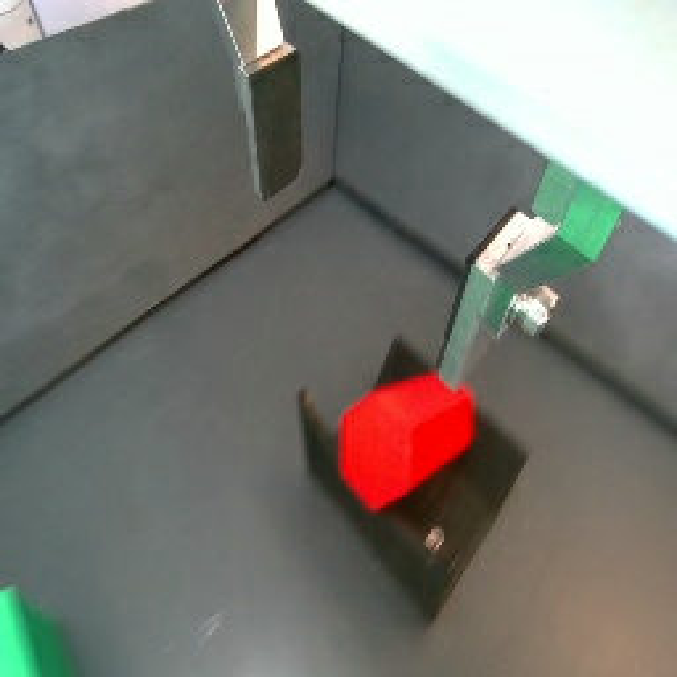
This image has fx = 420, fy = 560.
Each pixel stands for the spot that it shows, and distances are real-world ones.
From the spot at [540, 403] to the spot at [342, 234] it is 9.6in.
The camera sees the spot at [252, 413] at a depth of 13.9in.
The camera is separated from the spot at [540, 403] by 13.6in.
From the viewpoint of this photo, the spot at [479, 326] is 4.3in away.
Of the spot at [223, 218] and the spot at [554, 371], the lower depth value goes to the spot at [554, 371].
